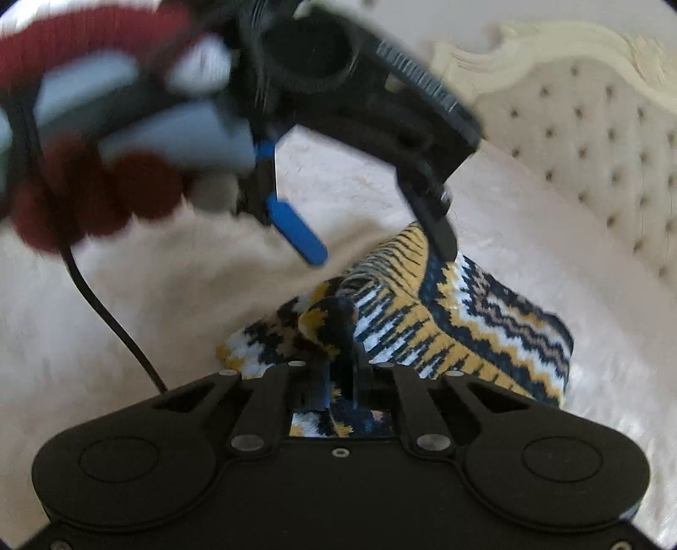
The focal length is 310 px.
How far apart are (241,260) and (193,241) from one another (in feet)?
0.147

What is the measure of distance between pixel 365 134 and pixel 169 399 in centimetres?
11.4

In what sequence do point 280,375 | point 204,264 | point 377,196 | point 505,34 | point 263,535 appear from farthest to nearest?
point 505,34 > point 377,196 > point 204,264 > point 280,375 > point 263,535

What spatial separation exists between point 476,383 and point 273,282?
185mm

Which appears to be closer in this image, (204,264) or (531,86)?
(204,264)

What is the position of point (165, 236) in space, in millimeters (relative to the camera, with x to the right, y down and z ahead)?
(-146, -39, 227)

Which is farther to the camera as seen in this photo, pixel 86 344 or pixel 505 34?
pixel 505 34

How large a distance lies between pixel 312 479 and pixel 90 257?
228mm

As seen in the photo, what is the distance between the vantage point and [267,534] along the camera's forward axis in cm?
3.6

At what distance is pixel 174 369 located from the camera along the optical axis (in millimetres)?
154

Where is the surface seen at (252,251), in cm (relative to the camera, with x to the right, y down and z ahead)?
(-7.6, -2.8, 25.6)

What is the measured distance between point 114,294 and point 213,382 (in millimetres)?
144

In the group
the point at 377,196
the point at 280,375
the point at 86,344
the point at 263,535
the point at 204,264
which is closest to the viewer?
the point at 263,535

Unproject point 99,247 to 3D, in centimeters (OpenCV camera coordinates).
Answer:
(-18.7, -2.9, 18.7)

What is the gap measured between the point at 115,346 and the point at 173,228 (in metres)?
0.125

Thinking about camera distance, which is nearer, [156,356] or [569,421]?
[569,421]

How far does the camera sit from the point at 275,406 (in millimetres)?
72

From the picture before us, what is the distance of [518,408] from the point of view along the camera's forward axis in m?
0.070

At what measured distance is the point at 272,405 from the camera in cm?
7.3

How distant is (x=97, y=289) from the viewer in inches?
6.44

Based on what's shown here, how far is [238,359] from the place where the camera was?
0.172m

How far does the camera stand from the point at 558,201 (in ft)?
2.807

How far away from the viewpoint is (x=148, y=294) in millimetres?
181
